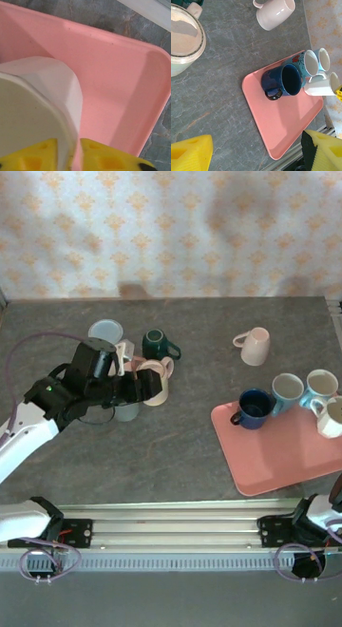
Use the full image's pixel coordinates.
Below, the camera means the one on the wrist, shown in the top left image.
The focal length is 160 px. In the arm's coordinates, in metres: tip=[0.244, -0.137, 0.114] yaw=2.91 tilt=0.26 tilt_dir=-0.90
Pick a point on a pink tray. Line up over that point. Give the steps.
Pink tray: at (121, 82)
Spot straight below the gripper: (69, 146)
Gap right in the picture ≈ 0.037 m
Gap up in the picture ≈ 0.012 m
Picture right, in the arm's axes = (cos(yaw), sin(yaw)) = (cos(2.91), sin(2.91)) = (-0.973, 0.230)
Picture up, in the arm's axes = (-sin(yaw), cos(yaw)) = (-0.230, -0.973)
Move = gap right × picture right + gap up × picture up = 0.037 × (-0.973, 0.230) + 0.012 × (-0.230, -0.973) = (-0.039, -0.003) m
New position = tip + move = (0.244, -0.137) + (-0.039, -0.003) = (0.205, -0.140) m
Length of the move = √((-0.039)² + (-0.003)²) = 0.039 m
Lined up before the move (within 0.02 m)? 0.039 ≥ 0.02, so no
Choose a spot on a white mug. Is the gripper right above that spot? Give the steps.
White mug: at (17, 111)
Spot straight below the gripper: (69, 146)
Gap right in the picture ≈ -0.048 m
Gap up in the picture ≈ 0.003 m
Picture right, in the arm's axes = (cos(yaw), sin(yaw)) = (cos(2.91), sin(2.91)) = (-0.973, 0.230)
Picture up, in the arm's axes = (-sin(yaw), cos(yaw)) = (-0.230, -0.973)
Move = gap right × picture right + gap up × picture up = -0.048 × (-0.973, 0.230) + 0.003 × (-0.230, -0.973) = (0.046, -0.014) m
New position = tip + move = (0.244, -0.137) + (0.046, -0.014) = (0.290, -0.151) m
Length of the move = √(0.046² + (-0.014)²) = 0.048 m
Lined up (within 0.02 m)? 0.048 ≥ 0.02, so no
